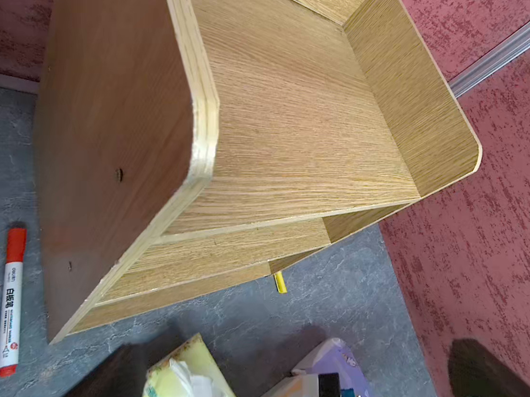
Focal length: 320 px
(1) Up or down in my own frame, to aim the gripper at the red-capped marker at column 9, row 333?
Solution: down
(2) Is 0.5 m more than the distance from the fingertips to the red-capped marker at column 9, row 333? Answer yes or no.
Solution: yes
